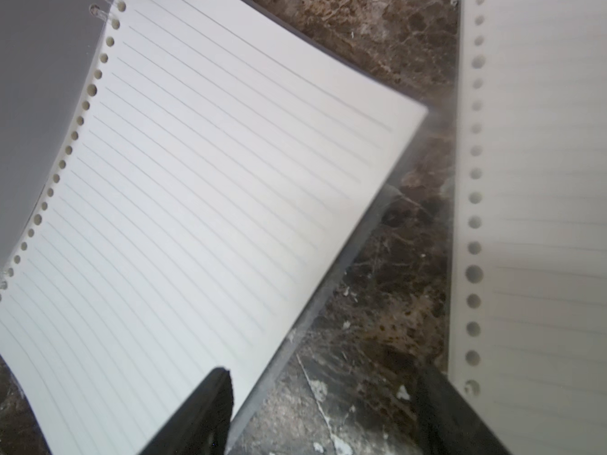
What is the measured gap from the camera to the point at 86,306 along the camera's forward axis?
193 millimetres

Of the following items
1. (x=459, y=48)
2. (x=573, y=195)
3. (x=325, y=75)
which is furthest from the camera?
(x=325, y=75)

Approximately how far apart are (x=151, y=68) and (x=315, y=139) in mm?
121

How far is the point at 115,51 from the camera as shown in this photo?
20.4cm

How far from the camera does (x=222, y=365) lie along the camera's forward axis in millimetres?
157

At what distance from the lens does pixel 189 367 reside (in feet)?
0.530

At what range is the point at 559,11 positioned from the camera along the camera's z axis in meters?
0.116

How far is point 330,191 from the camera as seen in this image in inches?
5.79

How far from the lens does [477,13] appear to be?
0.130 meters

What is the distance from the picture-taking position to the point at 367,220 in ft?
0.461

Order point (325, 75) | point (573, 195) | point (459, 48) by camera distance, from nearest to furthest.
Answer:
point (573, 195)
point (459, 48)
point (325, 75)

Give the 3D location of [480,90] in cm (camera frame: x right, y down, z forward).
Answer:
(7.6, -5.5, 12.3)

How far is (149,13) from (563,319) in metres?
0.271

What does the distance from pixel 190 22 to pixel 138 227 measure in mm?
124

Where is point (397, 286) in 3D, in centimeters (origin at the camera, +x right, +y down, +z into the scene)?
(4.1, 2.4, 13.3)

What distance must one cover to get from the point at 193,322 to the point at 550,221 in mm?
166

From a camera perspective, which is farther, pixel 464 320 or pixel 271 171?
pixel 271 171

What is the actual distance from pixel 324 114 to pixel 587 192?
11.4cm

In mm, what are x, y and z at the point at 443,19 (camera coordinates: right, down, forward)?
(69, -96, 140)

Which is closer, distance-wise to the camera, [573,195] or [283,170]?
[573,195]

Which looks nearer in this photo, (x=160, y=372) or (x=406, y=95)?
(x=406, y=95)

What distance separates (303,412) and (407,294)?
6.8cm

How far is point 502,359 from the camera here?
0.359ft
